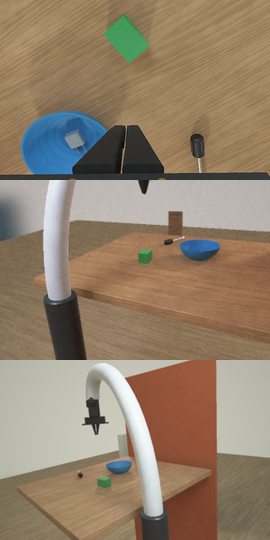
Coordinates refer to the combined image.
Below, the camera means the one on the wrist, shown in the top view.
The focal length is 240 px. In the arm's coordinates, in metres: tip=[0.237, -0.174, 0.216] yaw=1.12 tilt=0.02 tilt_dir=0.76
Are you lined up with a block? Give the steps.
Block: at (127, 38)
Where the gripper would land: (132, 47)
Gap right in the image ~ -0.008 m
Gap up in the image ~ 0.013 m
Image right, in the arm's axes = (cos(yaw), sin(yaw)) = (cos(1.12), sin(1.12)) = (0.436, 0.900)
Image up, in the arm's axes = (-sin(yaw), cos(yaw)) = (-0.900, 0.436)
Move = gap right * image right + gap up * image up = -0.008 * (0.436, 0.900) + 0.013 * (-0.900, 0.436) = (-0.015, -0.002) m
New position = tip + move = (0.237, -0.174) + (-0.015, -0.002) = (0.222, -0.176) m
Distance to move = sqrt((-0.015)**2 + (-0.002)**2) = 0.015 m
Lined up (within 0.02 m)? 0.015 < 0.02, so yes
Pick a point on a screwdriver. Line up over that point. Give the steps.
Screwdriver: at (197, 148)
Where the gripper would land: (132, 47)
Gap right in the image ~ 0.113 m
Gap up in the image ~ -0.188 m
Image right, in the arm's axes = (cos(yaw), sin(yaw)) = (cos(1.12), sin(1.12)) = (0.436, 0.900)
Image up, in the arm's axes = (-sin(yaw), cos(yaw)) = (-0.900, 0.436)
Move = gap right * image right + gap up * image up = 0.113 * (0.436, 0.900) + (-0.188) * (-0.900, 0.436) = (0.218, 0.020) m
New position = tip + move = (0.237, -0.174) + (0.218, 0.020) = (0.455, -0.154) m
Distance to move = sqrt(0.218**2 + 0.020**2) = 0.219 m
Lined up already (within 0.02 m)? 0.219 >= 0.02, so no
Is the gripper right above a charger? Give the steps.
Charger: at (75, 140)
Where the gripper would land: (132, 47)
Gap right in the image ~ -0.102 m
Gap up in the image ~ -0.168 m
Image right, in the arm's axes = (cos(yaw), sin(yaw)) = (cos(1.12), sin(1.12)) = (0.436, 0.900)
Image up, in the arm's axes = (-sin(yaw), cos(yaw)) = (-0.900, 0.436)
Move = gap right * image right + gap up * image up = -0.102 * (0.436, 0.900) + (-0.168) * (-0.900, 0.436) = (0.107, -0.165) m
New position = tip + move = (0.237, -0.174) + (0.107, -0.165) = (0.344, -0.339) m
Distance to move = sqrt(0.107**2 + (-0.165)**2) = 0.197 m
Lined up (within 0.02 m)? 0.197 >= 0.02, so no
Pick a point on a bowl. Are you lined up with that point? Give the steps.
Bowl: at (52, 144)
Where the gripper would land: (132, 47)
Gap right in the image ~ -0.149 m
Gap up in the image ~ -0.185 m
Image right, in the arm's axes = (cos(yaw), sin(yaw)) = (cos(1.12), sin(1.12)) = (0.436, 0.900)
Image up, in the arm's axes = (-sin(yaw), cos(yaw)) = (-0.900, 0.436)
Move = gap right * image right + gap up * image up = -0.149 * (0.436, 0.900) + (-0.185) * (-0.900, 0.436) = (0.102, -0.215) m
New position = tip + move = (0.237, -0.174) + (0.102, -0.215) = (0.339, -0.389) m
Distance to move = sqrt(0.102**2 + (-0.215)**2) = 0.238 m
Lined up (within 0.02 m)? 0.238 >= 0.02, so no
